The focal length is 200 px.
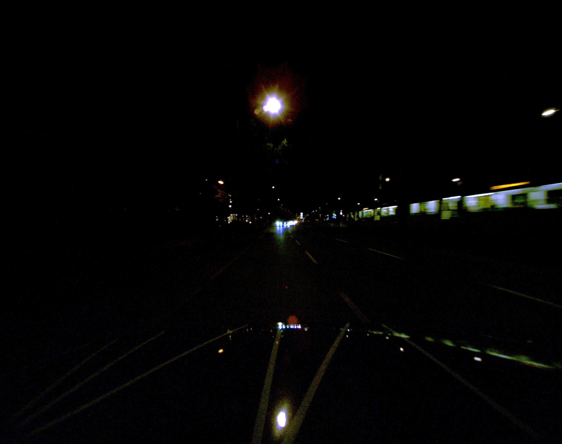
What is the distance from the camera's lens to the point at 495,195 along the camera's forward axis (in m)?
12.6

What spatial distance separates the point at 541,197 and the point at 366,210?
63.9ft

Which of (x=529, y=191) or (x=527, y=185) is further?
(x=529, y=191)

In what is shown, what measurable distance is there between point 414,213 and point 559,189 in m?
8.35

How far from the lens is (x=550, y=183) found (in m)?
8.74

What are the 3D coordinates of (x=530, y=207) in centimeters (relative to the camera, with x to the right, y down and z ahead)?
(1200, -82, 953)

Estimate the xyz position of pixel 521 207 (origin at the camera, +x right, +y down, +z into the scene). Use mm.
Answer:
(12717, -886, 10502)

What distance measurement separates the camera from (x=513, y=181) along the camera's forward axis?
1045 cm

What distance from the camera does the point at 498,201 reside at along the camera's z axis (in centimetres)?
1083

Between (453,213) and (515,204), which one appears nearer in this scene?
(515,204)

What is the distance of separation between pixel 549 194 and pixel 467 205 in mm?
3237

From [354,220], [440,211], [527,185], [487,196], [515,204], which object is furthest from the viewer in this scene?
[354,220]

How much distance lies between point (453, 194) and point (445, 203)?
86 centimetres

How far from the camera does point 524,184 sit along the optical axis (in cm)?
972

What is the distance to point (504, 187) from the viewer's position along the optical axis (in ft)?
34.7

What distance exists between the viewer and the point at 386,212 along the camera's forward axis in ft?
77.6

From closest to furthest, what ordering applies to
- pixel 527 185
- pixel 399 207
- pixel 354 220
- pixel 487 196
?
pixel 527 185 < pixel 487 196 < pixel 399 207 < pixel 354 220

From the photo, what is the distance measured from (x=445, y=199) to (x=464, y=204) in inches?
66.7

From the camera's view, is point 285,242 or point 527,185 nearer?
point 527,185

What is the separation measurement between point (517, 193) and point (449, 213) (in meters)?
3.37

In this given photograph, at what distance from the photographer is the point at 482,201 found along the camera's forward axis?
46.6 feet

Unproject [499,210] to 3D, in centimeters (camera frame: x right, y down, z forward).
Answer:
(1192, -77, 1084)

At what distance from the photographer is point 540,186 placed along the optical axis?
29.8 ft
